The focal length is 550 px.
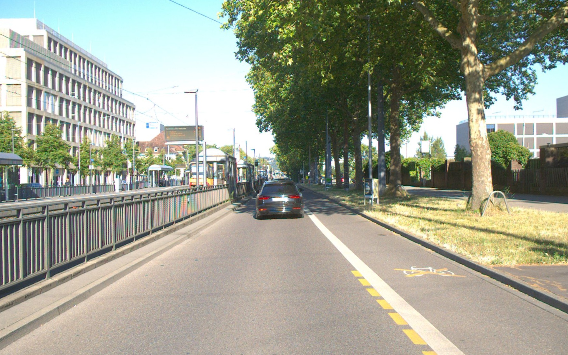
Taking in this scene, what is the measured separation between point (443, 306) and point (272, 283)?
2623 millimetres

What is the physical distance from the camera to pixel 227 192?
30.7m

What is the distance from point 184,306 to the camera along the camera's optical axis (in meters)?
6.78

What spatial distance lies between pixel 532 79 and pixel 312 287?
1079 inches

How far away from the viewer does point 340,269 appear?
924 cm

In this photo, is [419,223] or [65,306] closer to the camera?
[65,306]

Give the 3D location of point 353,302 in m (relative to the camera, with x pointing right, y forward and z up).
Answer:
(0.87, 6.87, -1.50)

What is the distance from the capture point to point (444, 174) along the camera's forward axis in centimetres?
5020

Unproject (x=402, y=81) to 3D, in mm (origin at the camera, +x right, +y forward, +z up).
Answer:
(7005, 32036, 5372)

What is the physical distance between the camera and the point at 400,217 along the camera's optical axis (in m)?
17.8

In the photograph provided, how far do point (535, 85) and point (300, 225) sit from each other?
774 inches

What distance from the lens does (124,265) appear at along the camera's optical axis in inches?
358

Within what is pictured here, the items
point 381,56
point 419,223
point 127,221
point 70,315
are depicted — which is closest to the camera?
point 70,315

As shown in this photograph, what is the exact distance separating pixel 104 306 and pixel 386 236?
8945 millimetres

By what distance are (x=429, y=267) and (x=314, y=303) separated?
3.44m

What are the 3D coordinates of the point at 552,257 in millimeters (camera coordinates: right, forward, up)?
(4543, 9176, -1295)

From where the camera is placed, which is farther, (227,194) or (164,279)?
(227,194)

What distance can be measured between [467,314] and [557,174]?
26.6m

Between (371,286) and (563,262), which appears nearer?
(371,286)

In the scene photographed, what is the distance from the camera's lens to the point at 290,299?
701cm

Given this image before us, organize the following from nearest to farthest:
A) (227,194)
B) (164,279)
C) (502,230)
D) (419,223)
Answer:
1. (164,279)
2. (502,230)
3. (419,223)
4. (227,194)

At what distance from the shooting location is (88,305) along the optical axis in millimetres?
6748

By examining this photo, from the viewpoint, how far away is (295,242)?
13267 millimetres
